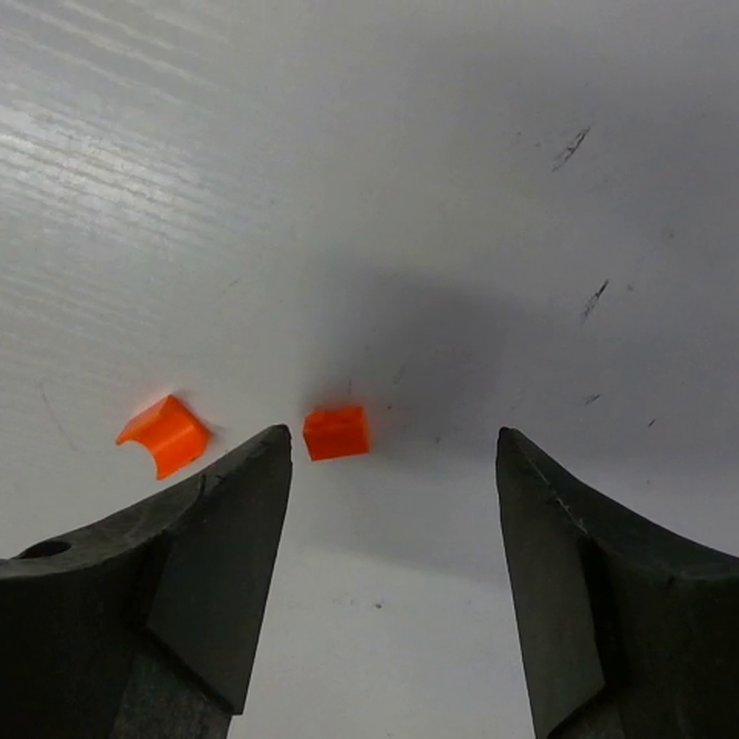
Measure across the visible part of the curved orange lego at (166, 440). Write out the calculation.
Actual size: about 1.7 cm
Endpoints: (140, 414), (188, 462)
Apparent size = sqrt((188 - 140)^2 + (462 - 414)^2) = 68 px
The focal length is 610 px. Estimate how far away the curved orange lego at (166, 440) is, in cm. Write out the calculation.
Distance from the camera = focal length * actual size / apparent size = 610 * 1.7 / 68 = 15.2 cm
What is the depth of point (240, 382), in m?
0.154
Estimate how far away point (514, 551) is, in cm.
11.9
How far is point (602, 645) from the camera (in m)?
0.063
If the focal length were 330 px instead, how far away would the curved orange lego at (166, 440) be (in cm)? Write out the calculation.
Distance from the camera = focal length * actual size / apparent size = 330 * 1.7 / 68 = 8.2 cm
